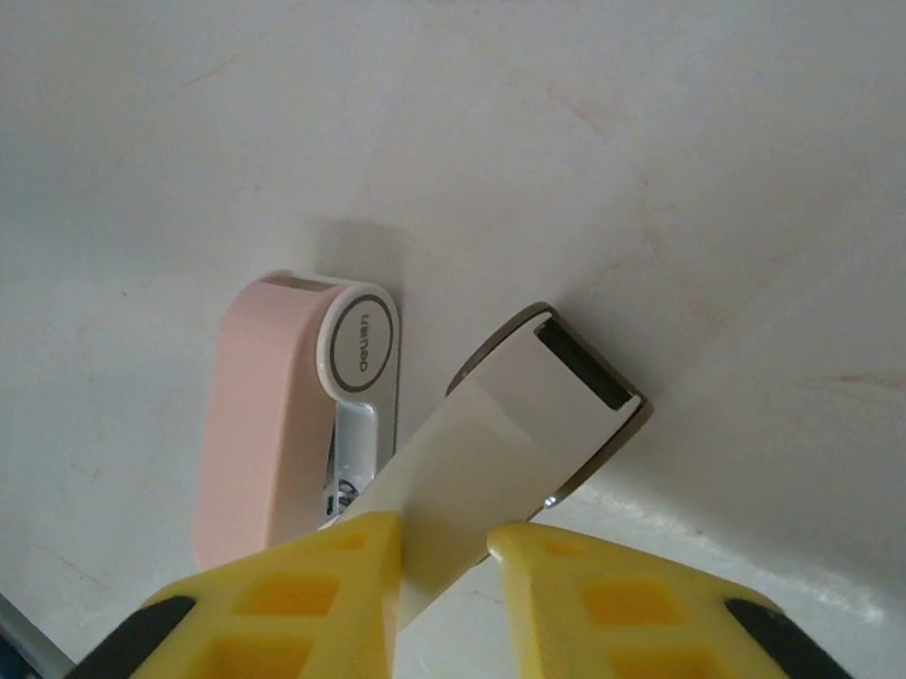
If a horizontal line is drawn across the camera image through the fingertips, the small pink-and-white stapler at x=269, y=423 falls above it.
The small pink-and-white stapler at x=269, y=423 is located 4.2 centimetres from the end effector's fingertips.
